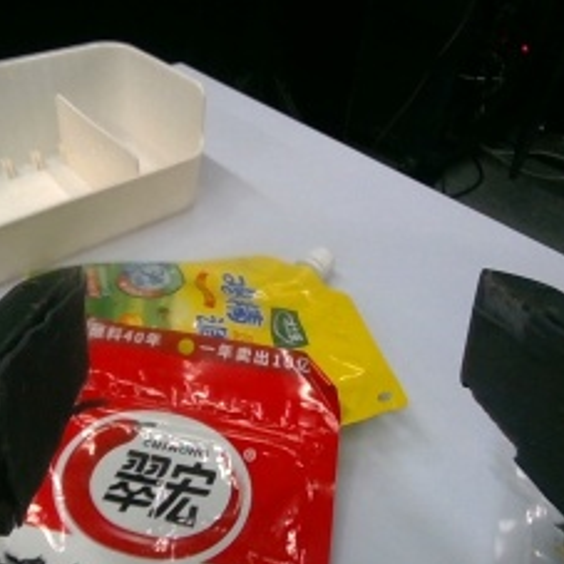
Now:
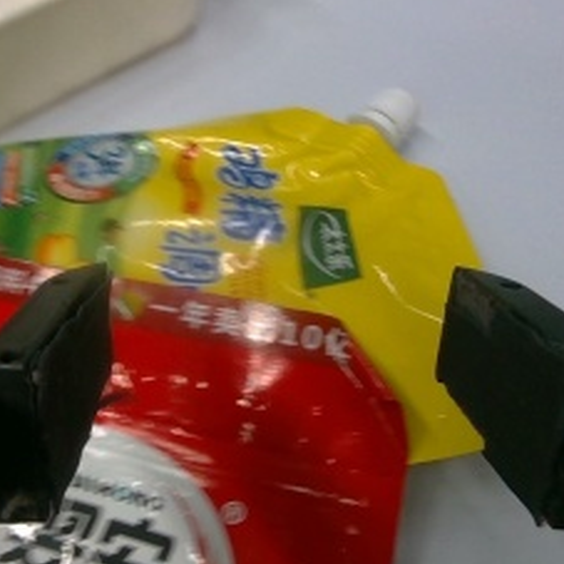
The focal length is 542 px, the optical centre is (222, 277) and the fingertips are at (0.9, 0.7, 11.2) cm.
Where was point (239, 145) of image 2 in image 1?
[232, 273]
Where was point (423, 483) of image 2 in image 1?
[348, 452]
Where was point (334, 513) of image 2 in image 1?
[304, 452]
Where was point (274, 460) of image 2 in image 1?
[271, 427]
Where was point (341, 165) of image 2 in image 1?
[293, 287]
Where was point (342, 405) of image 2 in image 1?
[306, 396]
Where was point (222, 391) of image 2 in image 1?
[240, 391]
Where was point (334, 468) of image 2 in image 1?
[302, 429]
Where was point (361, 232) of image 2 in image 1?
[306, 323]
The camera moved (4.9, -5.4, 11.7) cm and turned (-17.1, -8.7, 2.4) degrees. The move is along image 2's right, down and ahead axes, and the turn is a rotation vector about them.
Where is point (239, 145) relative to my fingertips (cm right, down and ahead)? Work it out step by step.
Match in image 1: (232, 273)
Lens distortion: small
Without the rotation = (232, 273) rotated by (17.1, 8.7, -2.4) degrees = (315, 102)
Disparity in x = 315 - 239 = 76 px
Pixels from centre = 315 - 222 = 93 px
Depth = (focal length * move right - pixels from centre * move ahead) / disparity = (542 * 4.9 - 93 * 11.7) / 76 = (2655.8 - 1088.1) / 76 = 1567.7 / 76 = 20.6 cm
Right of the camera = (x - centre x) * depth / focal length = (239 - 222) * 20.6 / 542 = 0.6 cm
Down from the camera = (y - centre y) * depth / focal length = (145 - 277) * 20.6 / 542 = -5.0 cm
From the fingertips = (right, down, depth) - fingertips = (0.6, -5.0, 20.6) - (0.9, 0.7, 11.2) = (-0.3, -5.7, 9.4) cm
Would closing now pinch that exact spot? no
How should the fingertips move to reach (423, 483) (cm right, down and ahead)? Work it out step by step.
Match in image 1: (348, 452)
Lens distortion: small
Without the rotation = (348, 452) rotated by (17.1, 8.7, -2.4) degrees = (435, 281)
Disparity in y = 281 - 483 = -202 px
Pixels from centre = 281 - 277 = 4 px
Depth = (focal length * move down - pixels from centre * move ahead) / disparity = (542 * (-5.4) - 4 * 11.7) / (-202) = (-2926.8 - 46.8) / (-202) = -2973.6 / (-202) = 14.7 cm
Right of the camera = (x - centre x) * depth / focal length = (423 - 222) * 14.7 / 542 = 5.5 cm
Down from the camera = (y - centre y) * depth / focal length = (483 - 277) * 14.7 / 542 = 5.6 cm
From the fingertips = (right, down, depth) - fingertips = (5.5, 5.6, 14.7) - (0.9, 0.7, 11.2) = (4.6, 4.9, 3.5) cm
Would closing now pinch that exact spot? no
